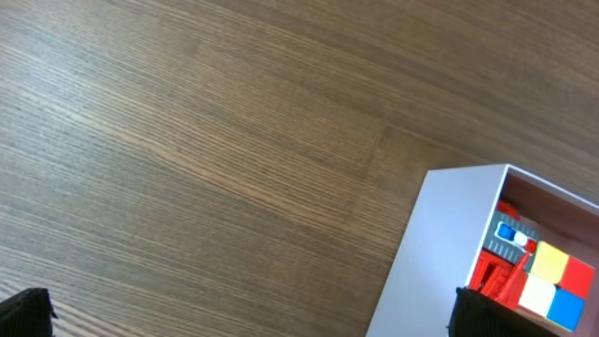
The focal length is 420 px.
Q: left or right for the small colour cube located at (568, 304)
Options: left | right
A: right
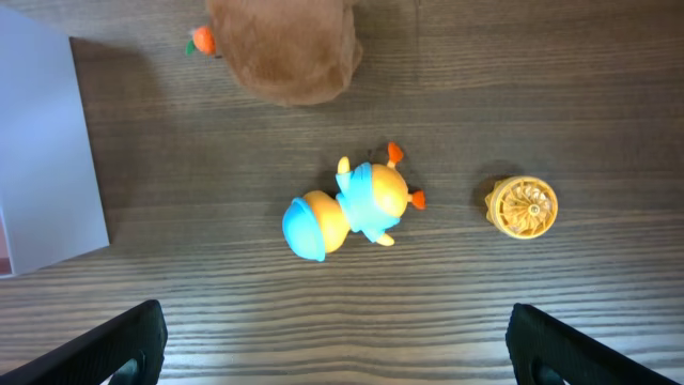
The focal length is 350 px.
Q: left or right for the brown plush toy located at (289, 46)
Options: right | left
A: left
